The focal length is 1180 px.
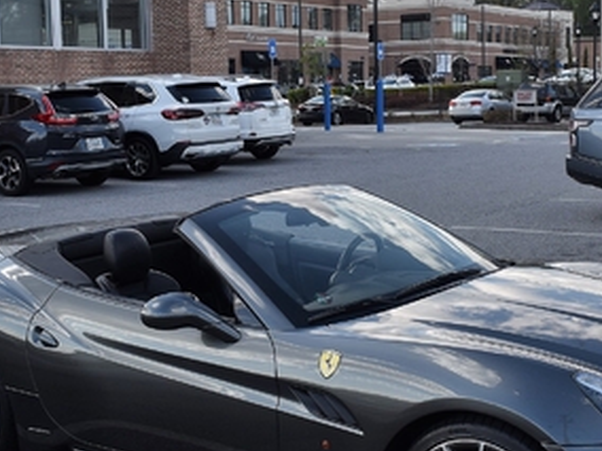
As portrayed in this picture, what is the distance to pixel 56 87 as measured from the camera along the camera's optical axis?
18017 mm

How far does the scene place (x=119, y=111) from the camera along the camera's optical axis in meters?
19.9

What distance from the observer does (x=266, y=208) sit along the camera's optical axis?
4.91m

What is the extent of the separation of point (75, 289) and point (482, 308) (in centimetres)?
171

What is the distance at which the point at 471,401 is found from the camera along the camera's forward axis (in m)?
3.62

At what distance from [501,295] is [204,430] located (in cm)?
123

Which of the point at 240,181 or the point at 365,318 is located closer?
the point at 365,318

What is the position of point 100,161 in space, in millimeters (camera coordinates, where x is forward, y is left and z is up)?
(17973, 2987, 949)

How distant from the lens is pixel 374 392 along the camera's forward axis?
3.85 m

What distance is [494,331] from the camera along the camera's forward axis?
3965 millimetres

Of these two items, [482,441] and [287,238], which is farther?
[287,238]

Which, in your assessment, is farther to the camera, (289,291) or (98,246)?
(98,246)

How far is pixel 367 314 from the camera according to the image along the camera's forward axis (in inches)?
169

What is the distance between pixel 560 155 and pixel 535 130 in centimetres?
1353

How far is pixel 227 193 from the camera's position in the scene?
17.1m

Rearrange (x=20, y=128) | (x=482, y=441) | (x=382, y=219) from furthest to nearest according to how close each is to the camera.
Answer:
(x=20, y=128) > (x=382, y=219) > (x=482, y=441)

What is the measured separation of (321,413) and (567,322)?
0.92 metres

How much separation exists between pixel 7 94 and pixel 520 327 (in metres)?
15.0

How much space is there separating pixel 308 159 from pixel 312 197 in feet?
60.5

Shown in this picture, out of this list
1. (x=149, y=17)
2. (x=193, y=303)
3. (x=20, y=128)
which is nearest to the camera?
(x=193, y=303)

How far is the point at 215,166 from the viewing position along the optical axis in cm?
2143

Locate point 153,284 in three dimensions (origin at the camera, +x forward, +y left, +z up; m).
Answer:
(4.89, 0.60, -0.24)

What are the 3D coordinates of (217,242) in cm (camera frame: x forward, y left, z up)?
(461, 32, -7)
